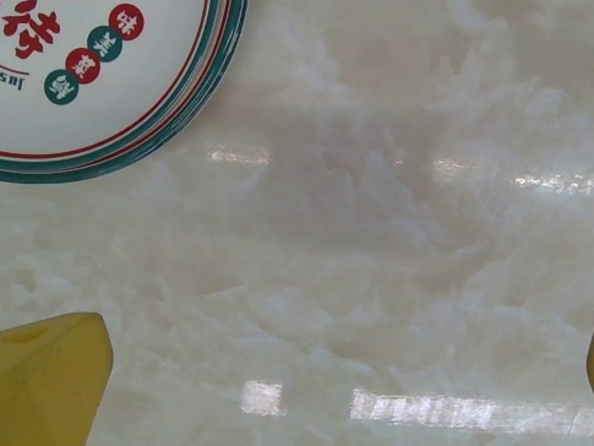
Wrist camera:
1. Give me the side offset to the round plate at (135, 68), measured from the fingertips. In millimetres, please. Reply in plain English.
With respect to the gripper tips, the lateral displacement of the round plate at (135, 68) is 100 mm left.
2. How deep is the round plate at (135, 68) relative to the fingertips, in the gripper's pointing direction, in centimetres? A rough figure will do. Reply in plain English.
The along-axis distance from the fingertips to the round plate at (135, 68) works out to 15 cm.
